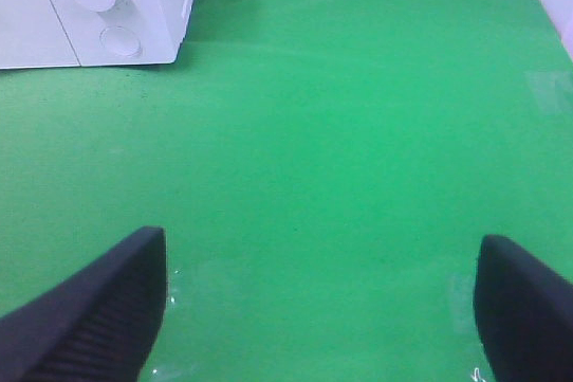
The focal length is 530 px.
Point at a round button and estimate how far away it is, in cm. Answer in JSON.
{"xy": [118, 40], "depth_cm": 49.2}
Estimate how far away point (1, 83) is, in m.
0.52
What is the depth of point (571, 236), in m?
0.41
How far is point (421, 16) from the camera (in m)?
0.59
